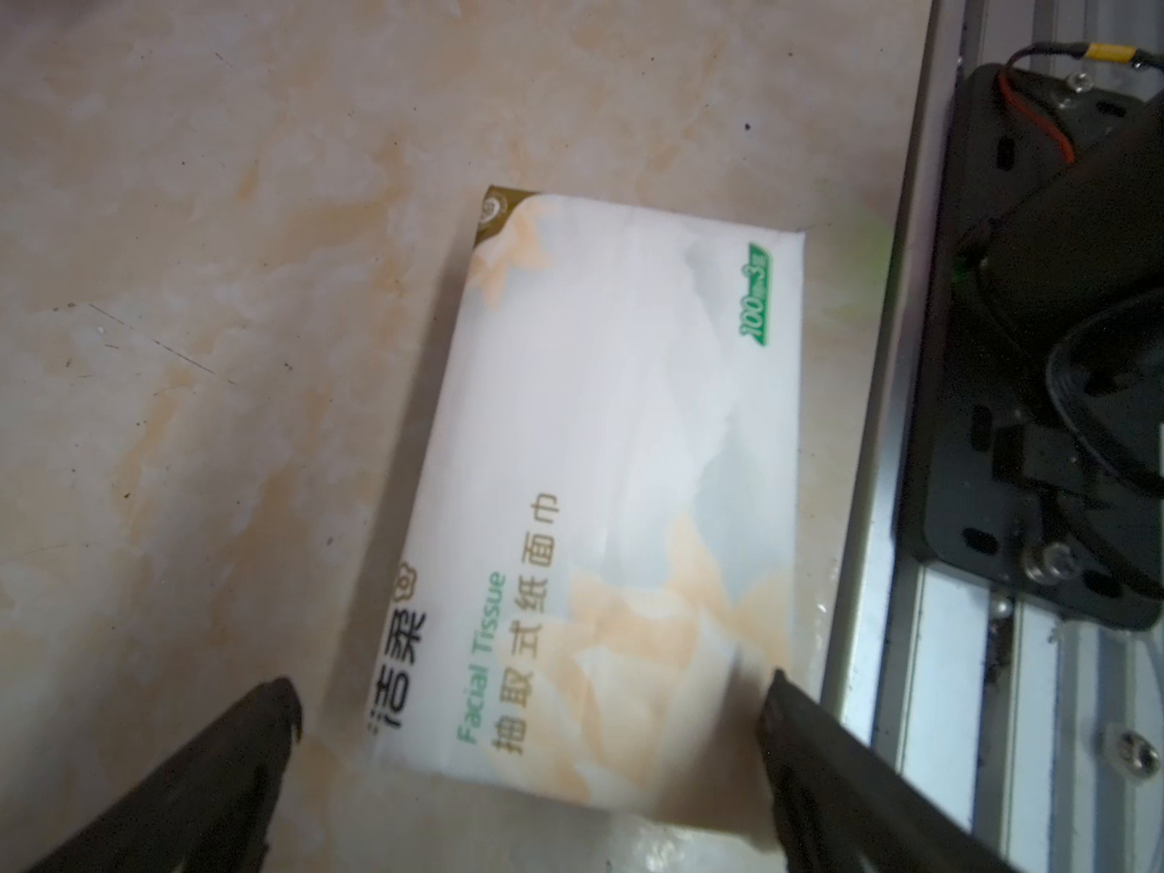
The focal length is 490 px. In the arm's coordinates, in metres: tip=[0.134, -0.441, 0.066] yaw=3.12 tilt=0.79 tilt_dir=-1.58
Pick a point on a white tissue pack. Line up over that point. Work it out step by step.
White tissue pack: pixel (587, 634)
Where the gripper would land: (520, 708)
Error right in the picture ≈ 0.014 m
Error up in the picture ≈ 0.012 m
Picture right, in the arm's axes = (cos(yaw), sin(yaw)) = (cos(3.12), sin(3.12)) = (-1.000, 0.022)
Picture up, in the arm's axes = (-sin(yaw), cos(yaw)) = (-0.022, -1.000)
Move = error right × picture right + error up × picture up = 0.014 × (-1.000, 0.022) + 0.012 × (-0.022, -1.000) = (-0.014, -0.012) m
Target = tip + move = (0.134, -0.441) + (-0.014, -0.012) = (0.120, -0.453) m
Distance to move = √((-0.014)² + (-0.012)²) = 0.018 m
Lined up before moving (within 0.02 m)? 0.018 < 0.02, so yes
